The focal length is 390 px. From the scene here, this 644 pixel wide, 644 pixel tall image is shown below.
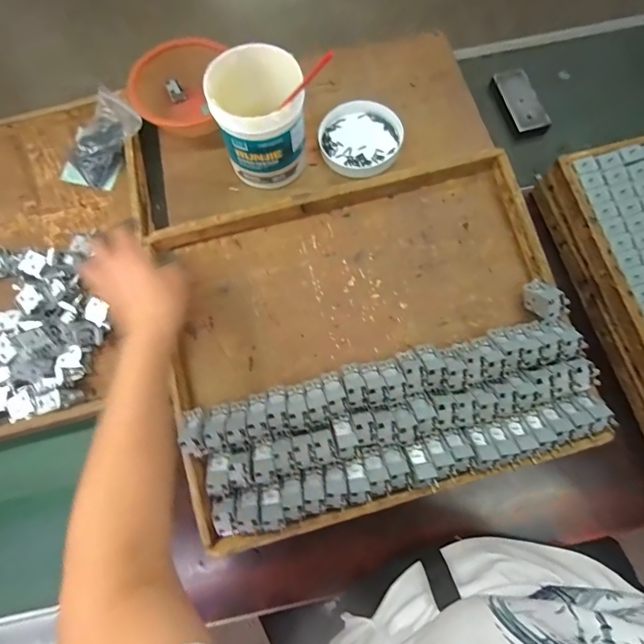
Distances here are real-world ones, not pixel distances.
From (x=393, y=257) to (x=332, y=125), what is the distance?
23.9cm

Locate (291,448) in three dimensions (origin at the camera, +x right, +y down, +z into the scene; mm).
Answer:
(-34, 141, 440)

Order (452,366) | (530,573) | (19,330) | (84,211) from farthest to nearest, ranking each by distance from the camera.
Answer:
(84,211) > (19,330) > (452,366) > (530,573)

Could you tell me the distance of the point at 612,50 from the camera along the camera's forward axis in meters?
0.628

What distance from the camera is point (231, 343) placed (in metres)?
0.517

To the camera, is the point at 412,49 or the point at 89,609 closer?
the point at 89,609

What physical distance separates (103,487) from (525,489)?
475 mm

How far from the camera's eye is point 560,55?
639mm

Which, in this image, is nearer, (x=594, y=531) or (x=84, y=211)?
(x=594, y=531)

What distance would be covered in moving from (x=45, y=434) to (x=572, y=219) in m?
0.752

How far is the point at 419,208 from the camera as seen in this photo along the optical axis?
548 mm

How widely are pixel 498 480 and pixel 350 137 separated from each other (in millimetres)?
528

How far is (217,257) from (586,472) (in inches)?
21.52

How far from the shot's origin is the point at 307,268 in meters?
0.532

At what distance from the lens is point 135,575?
10.38 inches

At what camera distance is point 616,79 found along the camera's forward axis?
638 millimetres

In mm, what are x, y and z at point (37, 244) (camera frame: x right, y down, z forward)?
(-424, -116, 585)

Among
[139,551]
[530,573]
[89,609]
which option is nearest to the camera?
[89,609]

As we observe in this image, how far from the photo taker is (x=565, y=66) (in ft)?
2.116

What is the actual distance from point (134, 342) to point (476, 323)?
40.9 cm

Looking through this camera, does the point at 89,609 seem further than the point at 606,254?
No

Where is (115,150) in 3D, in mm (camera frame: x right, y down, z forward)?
(-310, -257, 589)

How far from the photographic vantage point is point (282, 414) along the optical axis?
1.464 ft
